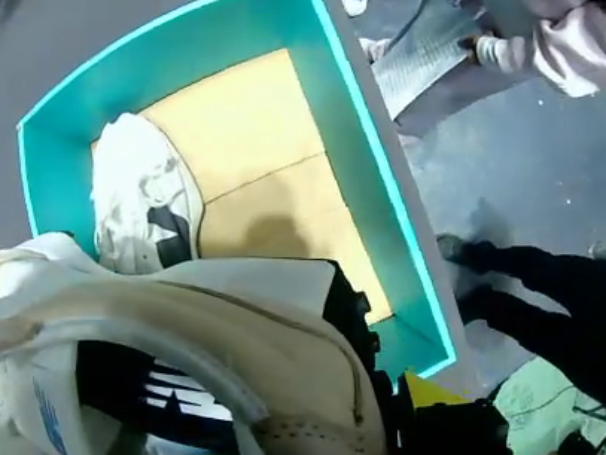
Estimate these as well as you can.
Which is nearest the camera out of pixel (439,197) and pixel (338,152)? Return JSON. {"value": "pixel (338,152)"}
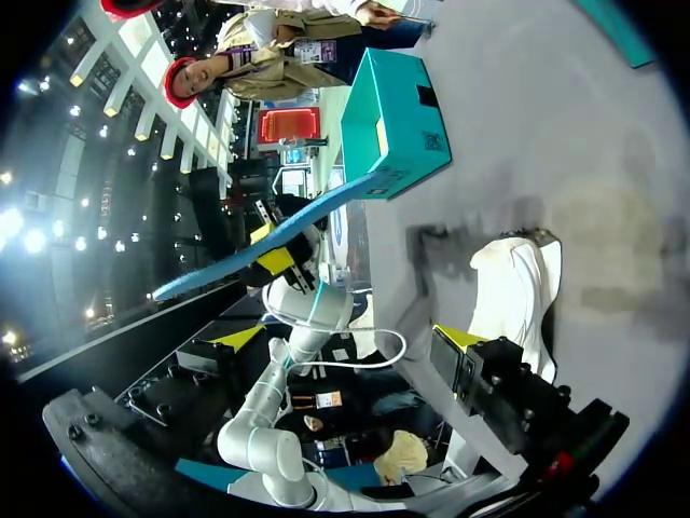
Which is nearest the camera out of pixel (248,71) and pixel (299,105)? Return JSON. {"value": "pixel (248,71)"}
